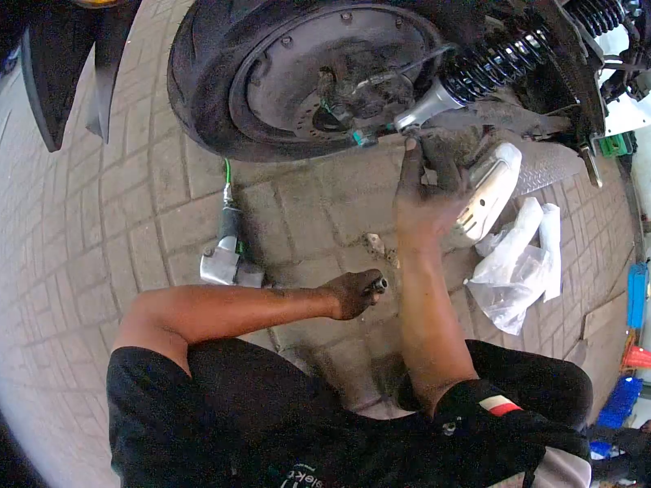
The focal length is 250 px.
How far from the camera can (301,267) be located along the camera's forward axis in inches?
22.43

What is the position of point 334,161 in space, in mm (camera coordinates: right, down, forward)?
(22, -211, 620)

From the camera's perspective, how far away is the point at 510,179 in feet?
2.04

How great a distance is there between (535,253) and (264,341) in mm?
761

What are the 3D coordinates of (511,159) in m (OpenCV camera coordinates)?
(0.614, -0.287, 0.631)

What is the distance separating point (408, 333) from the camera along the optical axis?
0.30 m

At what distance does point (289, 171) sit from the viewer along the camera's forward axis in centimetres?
60.2

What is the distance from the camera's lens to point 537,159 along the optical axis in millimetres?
710

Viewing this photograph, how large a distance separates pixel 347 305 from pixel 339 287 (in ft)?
0.10

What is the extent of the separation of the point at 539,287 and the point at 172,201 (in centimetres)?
104.2

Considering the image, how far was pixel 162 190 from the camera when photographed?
0.55m

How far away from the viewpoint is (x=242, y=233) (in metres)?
0.55

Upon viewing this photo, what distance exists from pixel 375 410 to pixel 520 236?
65.3cm

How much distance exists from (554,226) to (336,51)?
0.93 metres

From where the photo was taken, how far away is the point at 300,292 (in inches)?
13.92

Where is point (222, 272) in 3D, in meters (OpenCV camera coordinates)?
(-0.214, 0.059, 0.486)

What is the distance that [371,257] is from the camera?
23.59 inches
